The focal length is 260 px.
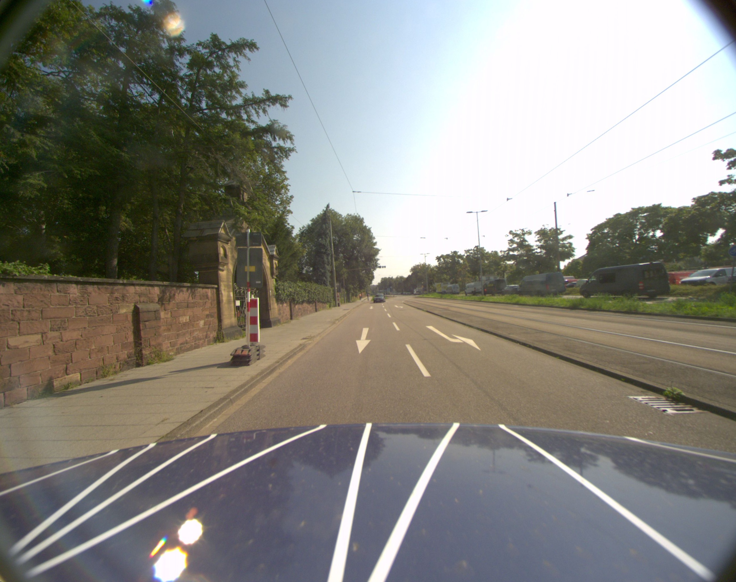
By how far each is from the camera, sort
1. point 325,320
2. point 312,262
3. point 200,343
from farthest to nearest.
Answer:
point 312,262 → point 325,320 → point 200,343

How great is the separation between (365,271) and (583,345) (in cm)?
4547

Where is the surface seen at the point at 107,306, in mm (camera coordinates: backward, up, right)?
(-5201, -254, -5274)

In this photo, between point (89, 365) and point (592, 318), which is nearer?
point (89, 365)

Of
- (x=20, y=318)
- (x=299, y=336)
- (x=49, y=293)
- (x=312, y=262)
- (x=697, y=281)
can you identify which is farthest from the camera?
(x=312, y=262)

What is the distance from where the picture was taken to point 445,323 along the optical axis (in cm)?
1411

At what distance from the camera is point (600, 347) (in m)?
6.95

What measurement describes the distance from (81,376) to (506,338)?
1069 centimetres

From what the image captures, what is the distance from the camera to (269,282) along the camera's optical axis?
12.9 m

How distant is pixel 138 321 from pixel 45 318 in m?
1.54

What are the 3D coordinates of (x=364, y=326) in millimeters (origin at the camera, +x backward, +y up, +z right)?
(-12950, -1654, -251)

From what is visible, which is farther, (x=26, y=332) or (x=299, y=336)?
(x=299, y=336)

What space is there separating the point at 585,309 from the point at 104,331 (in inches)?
734

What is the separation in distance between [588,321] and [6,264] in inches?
1219

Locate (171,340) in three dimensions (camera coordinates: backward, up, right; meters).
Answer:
(-6.77, -1.22, -5.18)

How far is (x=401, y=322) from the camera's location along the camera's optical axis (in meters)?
15.1

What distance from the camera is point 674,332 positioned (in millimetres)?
8070

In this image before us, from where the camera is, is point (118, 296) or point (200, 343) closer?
point (118, 296)

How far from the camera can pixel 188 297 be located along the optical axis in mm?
7468

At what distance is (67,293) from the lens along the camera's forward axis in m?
4.57

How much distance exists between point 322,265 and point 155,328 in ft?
101

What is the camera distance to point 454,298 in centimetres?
3718

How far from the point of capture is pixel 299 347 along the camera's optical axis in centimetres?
800
